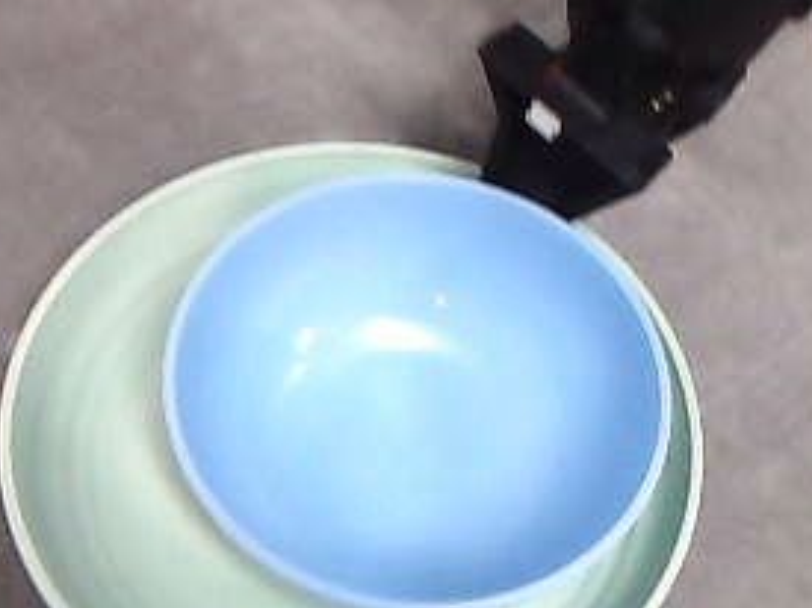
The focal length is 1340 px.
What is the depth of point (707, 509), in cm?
42.0
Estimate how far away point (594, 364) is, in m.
0.395
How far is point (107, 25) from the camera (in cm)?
47.4
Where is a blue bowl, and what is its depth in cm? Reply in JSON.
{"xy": [417, 382], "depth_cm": 40.6}
